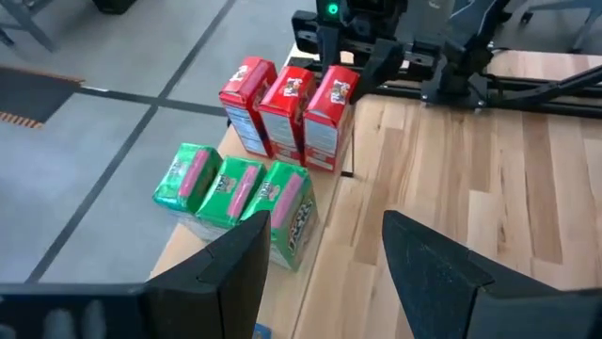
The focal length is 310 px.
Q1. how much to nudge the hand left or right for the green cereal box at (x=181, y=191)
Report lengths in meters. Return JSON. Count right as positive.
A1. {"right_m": -0.130}

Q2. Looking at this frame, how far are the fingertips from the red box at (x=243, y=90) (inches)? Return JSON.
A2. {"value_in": 11.3}

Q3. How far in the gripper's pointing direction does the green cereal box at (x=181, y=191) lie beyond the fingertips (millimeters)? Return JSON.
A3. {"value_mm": 175}

